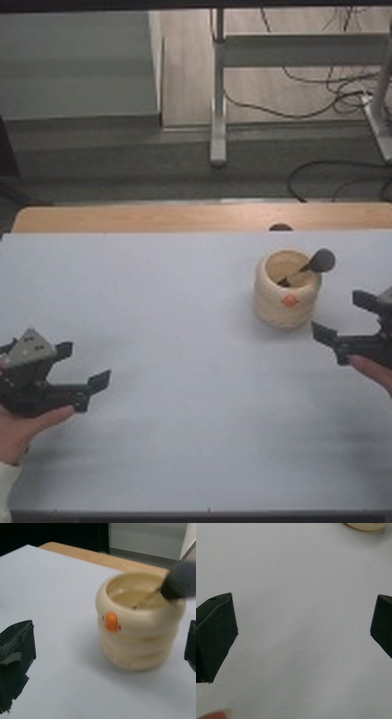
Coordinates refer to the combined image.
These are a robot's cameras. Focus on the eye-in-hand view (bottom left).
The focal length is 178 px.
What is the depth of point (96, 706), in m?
0.210
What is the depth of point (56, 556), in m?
0.533
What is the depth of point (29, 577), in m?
0.456
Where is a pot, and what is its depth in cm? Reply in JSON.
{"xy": [140, 633], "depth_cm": 18.5}
